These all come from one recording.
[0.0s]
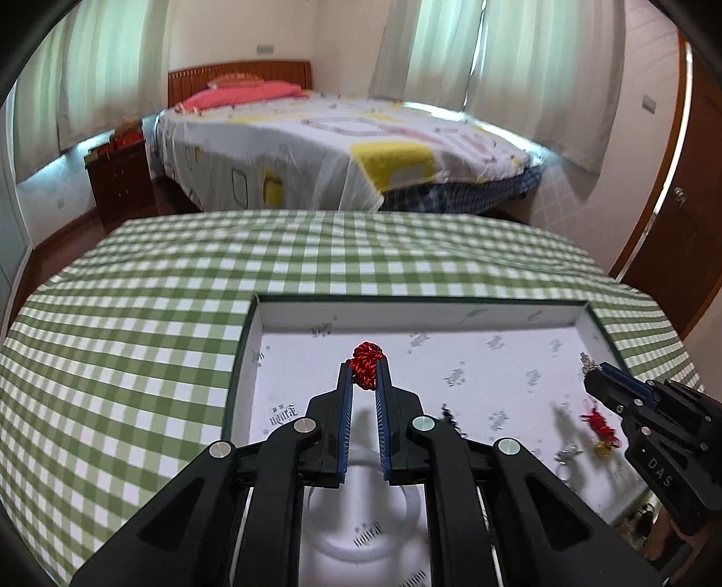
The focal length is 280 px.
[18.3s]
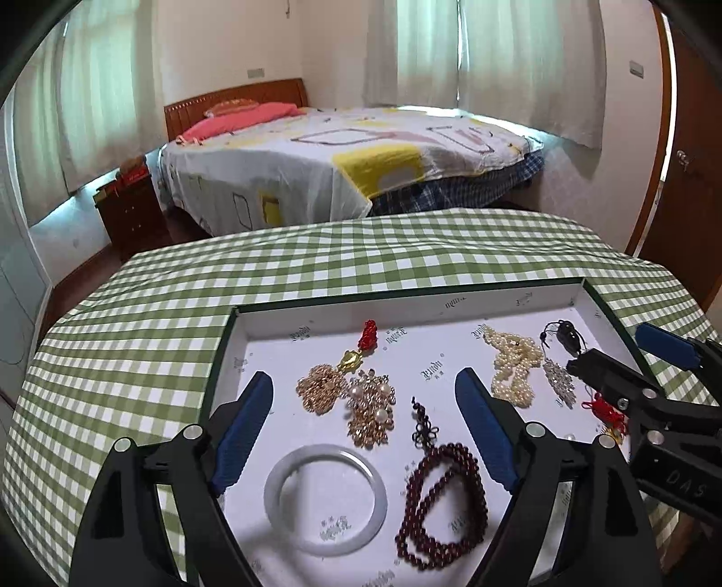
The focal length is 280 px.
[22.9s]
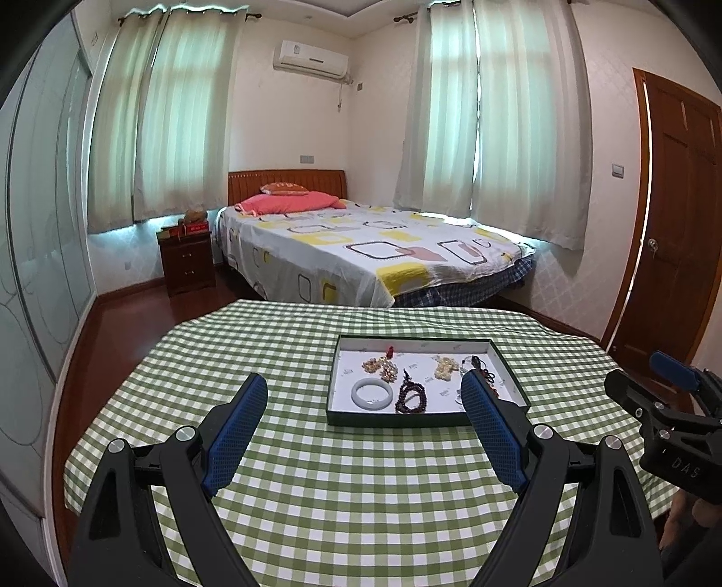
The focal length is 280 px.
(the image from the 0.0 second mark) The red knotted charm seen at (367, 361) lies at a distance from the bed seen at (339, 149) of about forty centimetres.
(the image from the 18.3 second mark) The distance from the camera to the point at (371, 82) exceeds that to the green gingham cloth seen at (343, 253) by one hundred twenty-seven centimetres.
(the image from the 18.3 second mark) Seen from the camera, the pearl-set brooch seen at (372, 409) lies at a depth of seventeen centimetres.
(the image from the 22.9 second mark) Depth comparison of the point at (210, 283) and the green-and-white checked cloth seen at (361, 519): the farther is the point at (210, 283).
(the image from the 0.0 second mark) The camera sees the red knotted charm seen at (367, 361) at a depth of twelve centimetres.
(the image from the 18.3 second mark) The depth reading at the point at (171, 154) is one hundred twenty-two centimetres.
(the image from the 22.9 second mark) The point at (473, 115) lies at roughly one hundred sixty-four centimetres from the camera.
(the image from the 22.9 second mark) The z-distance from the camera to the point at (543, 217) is one hundred fifty-two centimetres.
